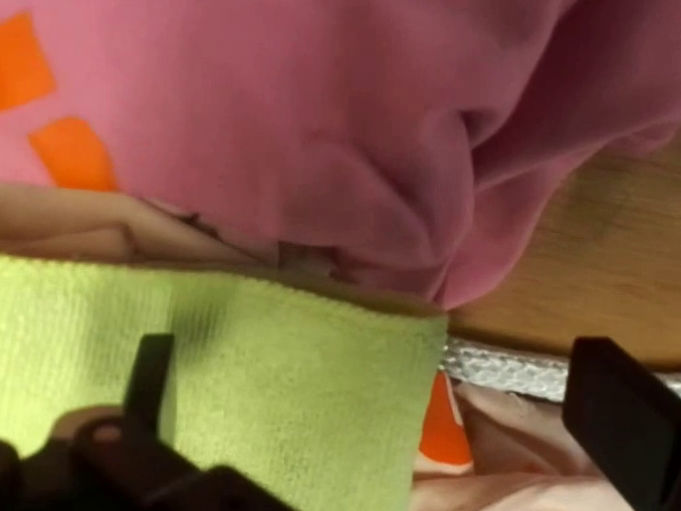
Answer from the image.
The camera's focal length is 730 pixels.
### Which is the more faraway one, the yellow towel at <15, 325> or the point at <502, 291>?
The point at <502, 291>.

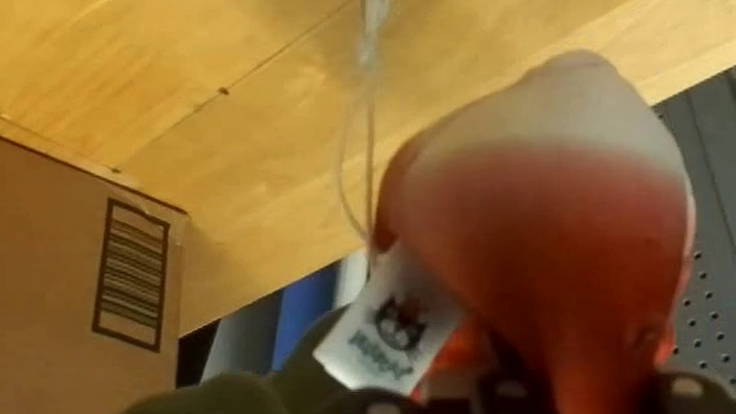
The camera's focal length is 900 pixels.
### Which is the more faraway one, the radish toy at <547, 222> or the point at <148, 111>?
The point at <148, 111>.

